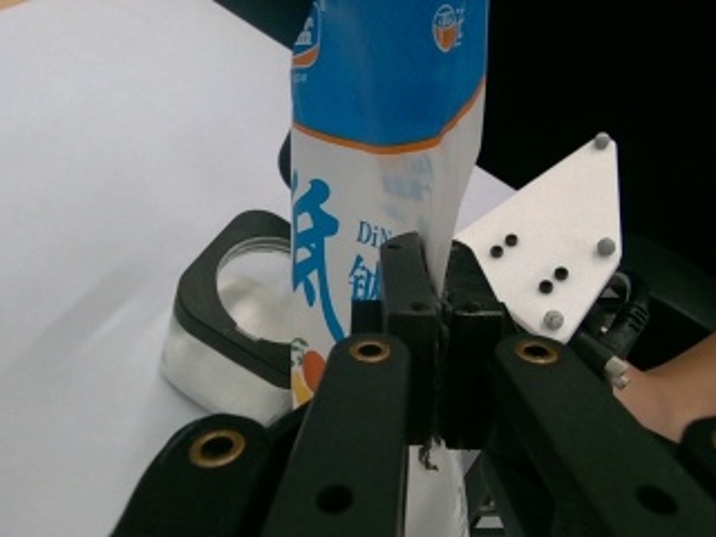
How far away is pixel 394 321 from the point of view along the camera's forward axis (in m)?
0.08

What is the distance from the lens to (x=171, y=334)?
22.8 cm

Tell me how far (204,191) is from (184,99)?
9.5cm

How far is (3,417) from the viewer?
0.22 meters

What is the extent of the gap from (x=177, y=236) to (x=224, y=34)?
245 mm

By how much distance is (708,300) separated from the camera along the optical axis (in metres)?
0.42

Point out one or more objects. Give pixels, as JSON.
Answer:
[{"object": "black-lidded jar", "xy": [236, 325]}]

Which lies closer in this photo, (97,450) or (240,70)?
(97,450)

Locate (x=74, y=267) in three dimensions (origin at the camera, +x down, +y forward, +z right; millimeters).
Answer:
(-1, 275, -158)

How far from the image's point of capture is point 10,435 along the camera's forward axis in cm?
22.0

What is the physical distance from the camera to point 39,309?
0.834ft

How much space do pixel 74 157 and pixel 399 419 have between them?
0.33m

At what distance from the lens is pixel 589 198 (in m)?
0.16

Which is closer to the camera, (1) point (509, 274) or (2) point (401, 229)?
(2) point (401, 229)

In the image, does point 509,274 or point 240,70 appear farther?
point 240,70

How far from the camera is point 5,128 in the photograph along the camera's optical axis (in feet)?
1.01

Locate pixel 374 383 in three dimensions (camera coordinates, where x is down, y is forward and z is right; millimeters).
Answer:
(16, 68, 2)
